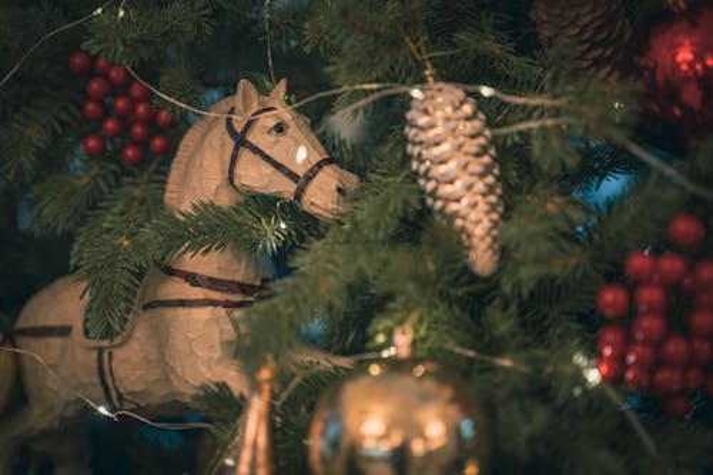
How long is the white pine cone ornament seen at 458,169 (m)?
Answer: around 0.091 metres
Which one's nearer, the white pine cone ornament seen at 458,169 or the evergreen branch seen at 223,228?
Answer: the white pine cone ornament
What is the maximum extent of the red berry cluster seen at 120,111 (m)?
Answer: around 0.078 metres
